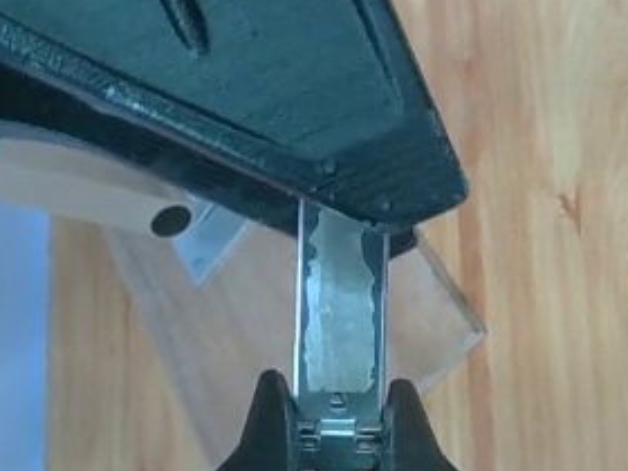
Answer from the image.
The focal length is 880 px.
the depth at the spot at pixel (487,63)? 49.9 centimeters
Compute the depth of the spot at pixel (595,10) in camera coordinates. 45.7 centimeters
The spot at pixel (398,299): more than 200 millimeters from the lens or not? yes
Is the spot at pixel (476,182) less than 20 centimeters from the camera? no
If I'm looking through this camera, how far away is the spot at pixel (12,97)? 17.0 centimeters
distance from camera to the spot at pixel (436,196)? 11.1 centimeters
